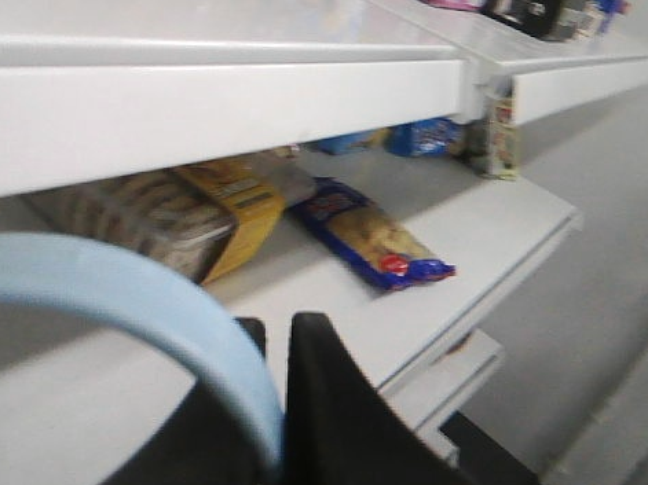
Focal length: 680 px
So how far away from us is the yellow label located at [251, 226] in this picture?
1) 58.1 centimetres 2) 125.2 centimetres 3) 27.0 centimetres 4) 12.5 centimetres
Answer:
1)
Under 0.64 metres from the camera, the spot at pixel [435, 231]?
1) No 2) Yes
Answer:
1)
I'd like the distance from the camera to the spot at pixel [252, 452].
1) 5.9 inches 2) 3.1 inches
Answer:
2)
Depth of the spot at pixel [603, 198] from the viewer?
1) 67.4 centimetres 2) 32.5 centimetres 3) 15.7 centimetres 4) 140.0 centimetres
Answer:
4)
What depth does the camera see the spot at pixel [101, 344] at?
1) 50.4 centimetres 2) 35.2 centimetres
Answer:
1)
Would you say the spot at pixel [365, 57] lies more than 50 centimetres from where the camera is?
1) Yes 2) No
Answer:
2)
